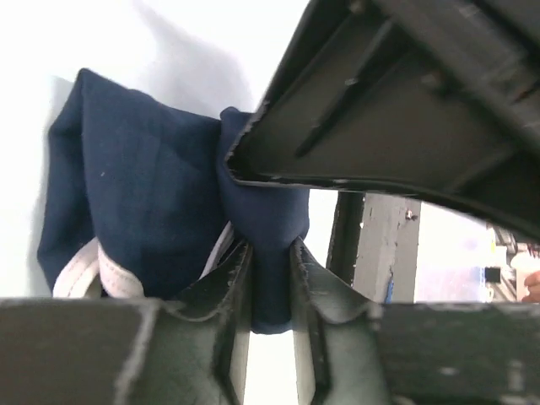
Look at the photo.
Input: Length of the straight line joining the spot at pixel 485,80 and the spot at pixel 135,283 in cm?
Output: 10.8
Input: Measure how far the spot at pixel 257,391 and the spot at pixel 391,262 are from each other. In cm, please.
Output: 16.8
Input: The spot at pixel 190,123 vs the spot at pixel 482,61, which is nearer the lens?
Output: spot at pixel 482,61
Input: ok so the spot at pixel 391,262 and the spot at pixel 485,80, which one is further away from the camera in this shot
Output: spot at pixel 391,262
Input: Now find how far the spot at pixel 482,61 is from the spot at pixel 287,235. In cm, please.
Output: 8.3
